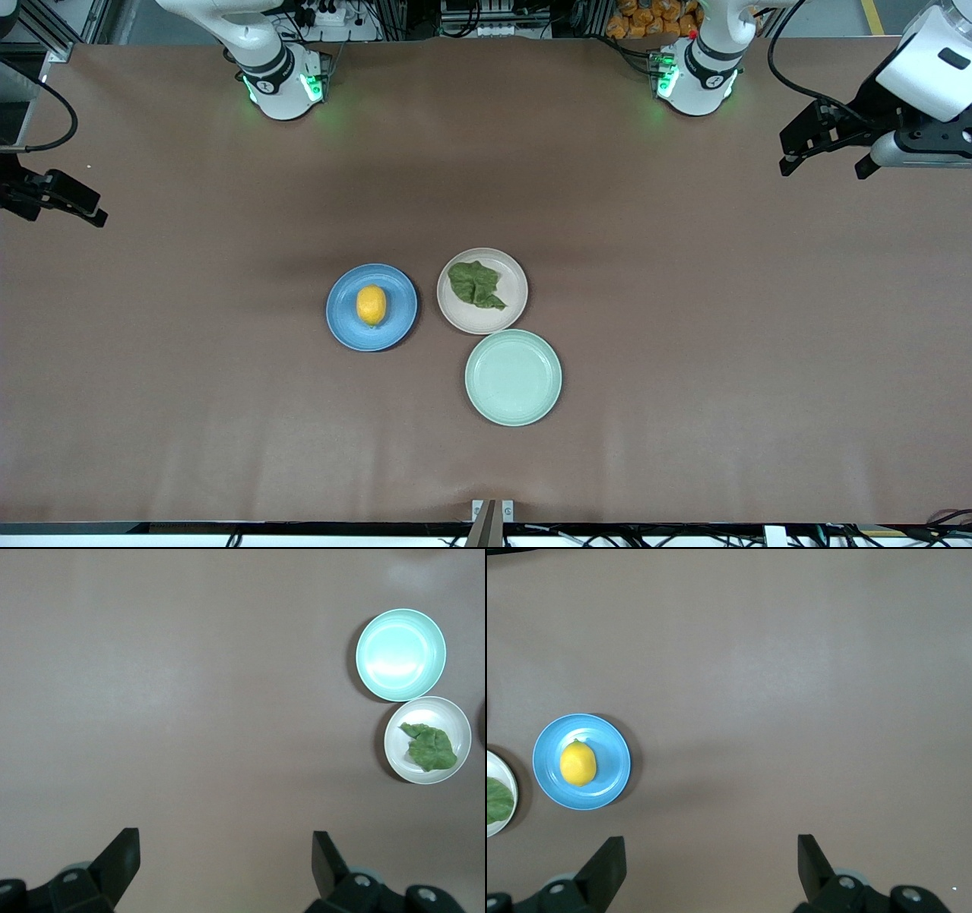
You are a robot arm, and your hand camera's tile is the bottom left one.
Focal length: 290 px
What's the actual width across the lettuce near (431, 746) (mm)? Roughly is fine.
I'd put it at 92 millimetres.
